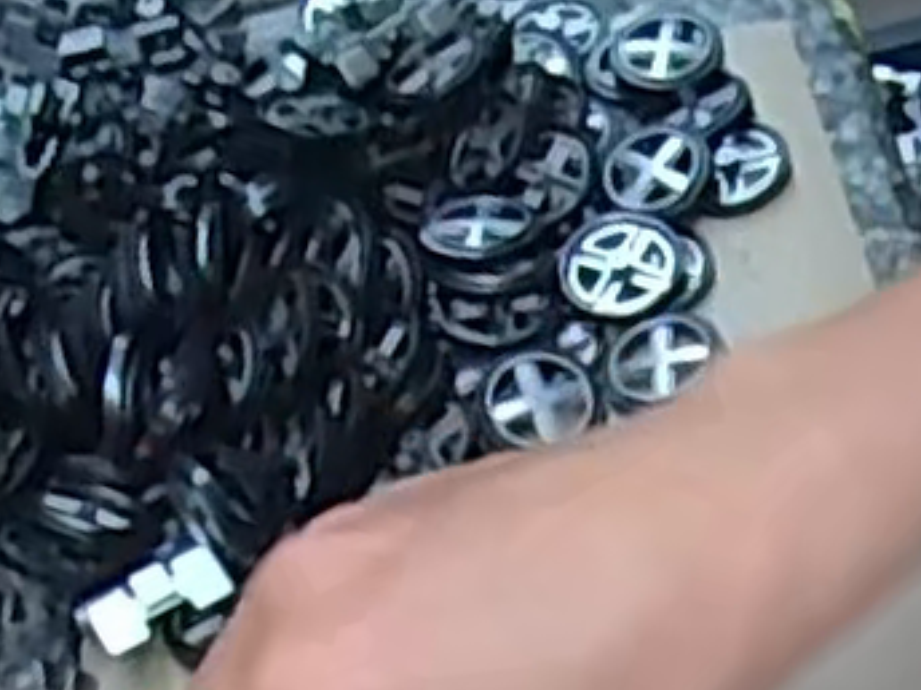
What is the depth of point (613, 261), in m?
0.42
